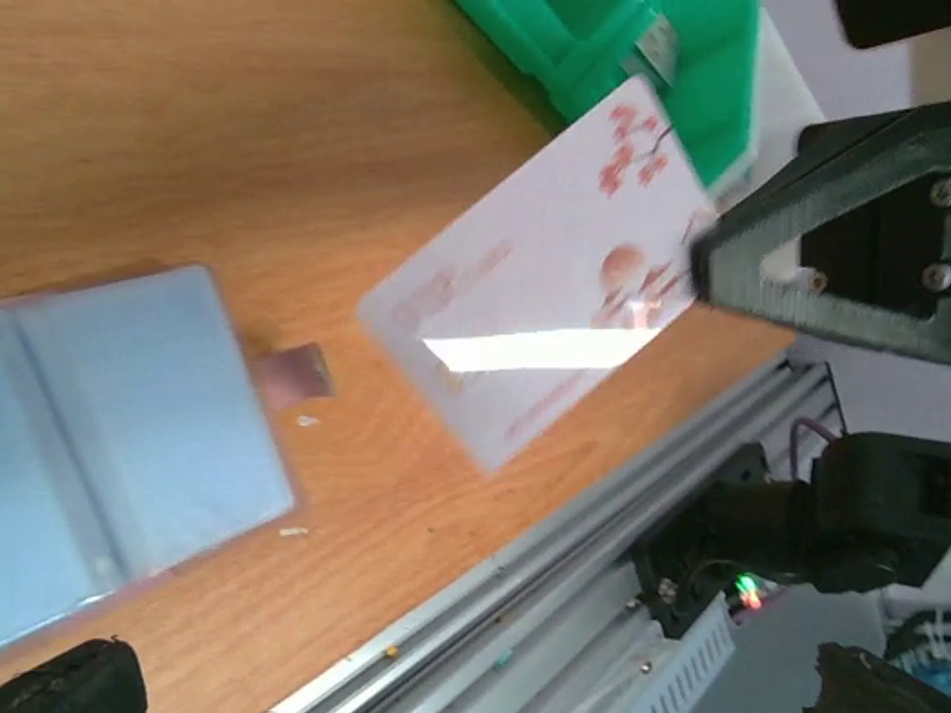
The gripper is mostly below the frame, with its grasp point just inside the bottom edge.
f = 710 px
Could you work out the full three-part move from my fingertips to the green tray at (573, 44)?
Right by 2.0 inches; up by 3.7 inches; forward by 14.6 inches
